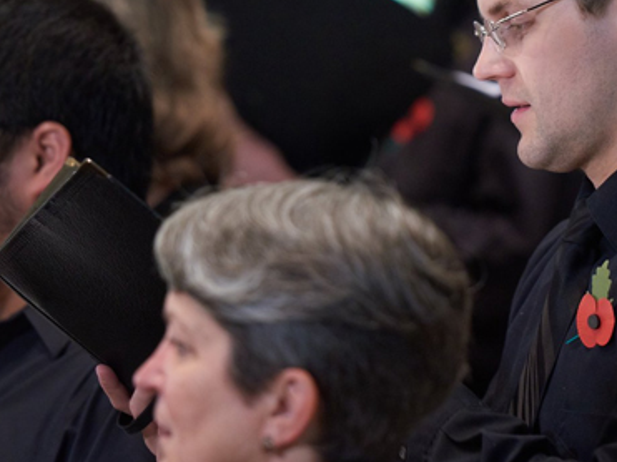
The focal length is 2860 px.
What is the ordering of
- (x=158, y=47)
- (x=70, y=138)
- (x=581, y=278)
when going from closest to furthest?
1. (x=581, y=278)
2. (x=70, y=138)
3. (x=158, y=47)

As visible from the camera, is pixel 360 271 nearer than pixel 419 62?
Yes

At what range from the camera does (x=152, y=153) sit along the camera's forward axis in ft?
16.2

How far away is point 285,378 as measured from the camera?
2.89m

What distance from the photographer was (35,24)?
15.5 feet

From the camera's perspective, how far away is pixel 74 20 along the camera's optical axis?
480 centimetres

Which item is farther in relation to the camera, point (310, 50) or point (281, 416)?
point (310, 50)

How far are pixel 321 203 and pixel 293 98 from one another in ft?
12.0

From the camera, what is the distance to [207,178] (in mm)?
5847

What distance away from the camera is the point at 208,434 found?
9.74 ft

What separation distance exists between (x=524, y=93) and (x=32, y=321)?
148 centimetres

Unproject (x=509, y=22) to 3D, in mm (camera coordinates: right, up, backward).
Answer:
(247, 256, -3497)

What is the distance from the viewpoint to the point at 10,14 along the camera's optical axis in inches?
188

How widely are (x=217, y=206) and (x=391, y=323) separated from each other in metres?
0.25

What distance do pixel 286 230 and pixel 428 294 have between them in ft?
0.55

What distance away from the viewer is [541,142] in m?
3.48

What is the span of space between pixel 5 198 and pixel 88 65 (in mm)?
259

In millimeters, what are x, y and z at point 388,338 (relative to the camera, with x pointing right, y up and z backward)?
(82, -110, -2926)

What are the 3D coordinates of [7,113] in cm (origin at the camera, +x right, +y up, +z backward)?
(-49, 19, -466)

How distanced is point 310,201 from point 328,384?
214mm

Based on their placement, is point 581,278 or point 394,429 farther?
point 581,278

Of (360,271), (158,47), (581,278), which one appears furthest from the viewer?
(158,47)

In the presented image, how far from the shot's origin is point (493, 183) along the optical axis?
20.1 ft
